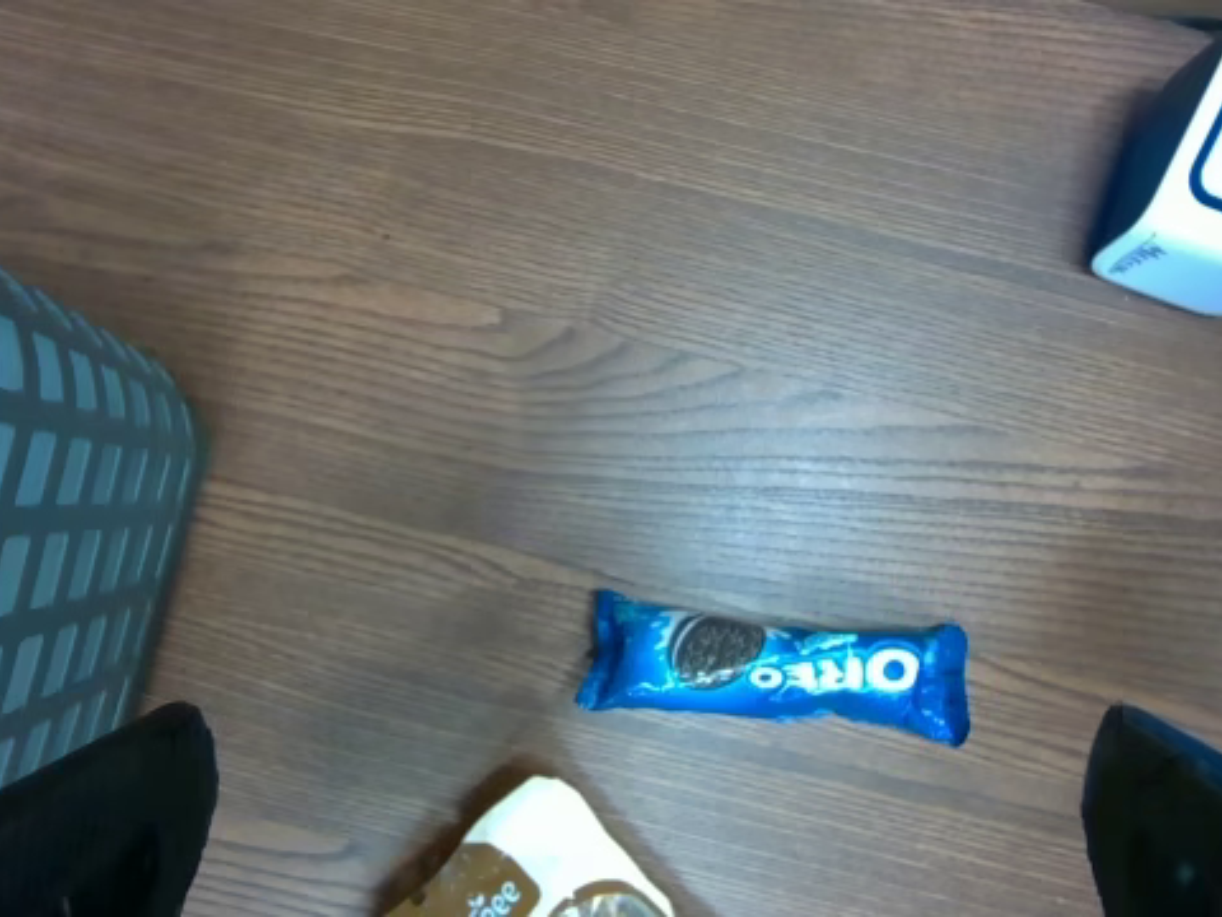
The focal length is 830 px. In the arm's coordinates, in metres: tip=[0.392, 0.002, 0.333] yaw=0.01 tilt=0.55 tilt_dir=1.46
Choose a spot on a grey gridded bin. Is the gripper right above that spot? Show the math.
Grey gridded bin: at (8, 431)
Going straight down, the gripper lands at: (588, 581)
Error right in the image ≈ -0.172 m
Error up in the image ≈ 0.052 m
Image right, in the arm's axes = (cos(yaw), sin(yaw)) = (cos(0.01), sin(0.01)) = (1.000, 0.010)
Image up, in the arm's axes = (-sin(yaw), cos(yaw)) = (-0.010, 1.000)
Move = error right × image right + error up × image up = -0.172 × (1.000, 0.010) + 0.052 × (-0.010, 1.000) = (-0.173, 0.050) m
New position = tip + move = (0.392, 0.002) + (-0.173, 0.050) = (0.219, 0.052) m
Length of the move = √((-0.173)² + 0.050²) = 0.180 m
Lined up (within 0.02 m)? 0.180 ≥ 0.02, so no
